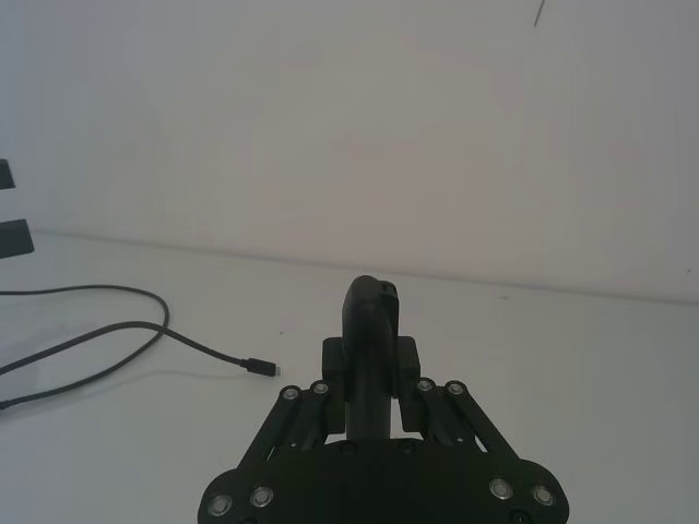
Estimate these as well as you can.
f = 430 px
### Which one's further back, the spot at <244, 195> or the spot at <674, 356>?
The spot at <244, 195>.

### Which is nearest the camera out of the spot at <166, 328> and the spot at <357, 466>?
The spot at <357, 466>.

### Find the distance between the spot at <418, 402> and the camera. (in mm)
145 mm.

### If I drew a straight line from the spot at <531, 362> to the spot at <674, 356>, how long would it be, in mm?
182 mm.

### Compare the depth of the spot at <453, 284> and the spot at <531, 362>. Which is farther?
The spot at <453, 284>.

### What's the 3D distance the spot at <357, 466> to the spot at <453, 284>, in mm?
528 mm.

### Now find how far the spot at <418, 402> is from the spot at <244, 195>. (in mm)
527 mm.

